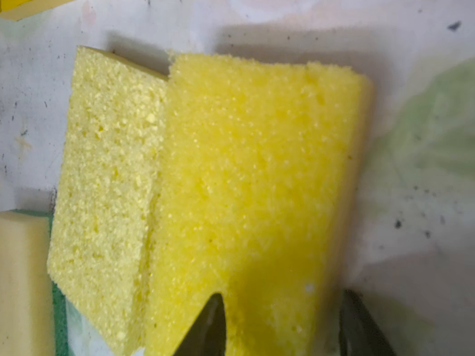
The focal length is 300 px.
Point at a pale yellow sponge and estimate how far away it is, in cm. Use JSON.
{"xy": [108, 179], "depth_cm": 14.0}
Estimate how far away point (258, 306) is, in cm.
9.0
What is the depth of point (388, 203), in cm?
9.0
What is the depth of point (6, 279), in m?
0.19
